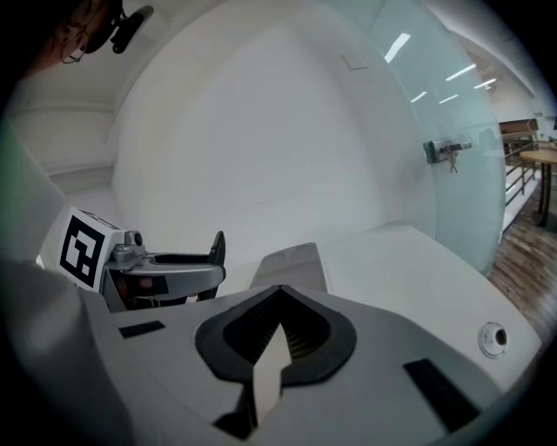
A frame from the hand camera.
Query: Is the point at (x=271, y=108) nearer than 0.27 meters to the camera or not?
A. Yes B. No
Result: B
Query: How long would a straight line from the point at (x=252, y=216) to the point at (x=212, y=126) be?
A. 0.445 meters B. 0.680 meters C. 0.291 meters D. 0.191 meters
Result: A
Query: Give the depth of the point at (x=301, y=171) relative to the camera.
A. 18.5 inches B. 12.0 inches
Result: A
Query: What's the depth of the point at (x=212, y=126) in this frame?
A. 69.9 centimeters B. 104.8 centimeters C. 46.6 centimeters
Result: C
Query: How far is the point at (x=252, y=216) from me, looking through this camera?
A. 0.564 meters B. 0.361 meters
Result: A
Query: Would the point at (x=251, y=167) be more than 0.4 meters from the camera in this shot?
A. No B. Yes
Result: B
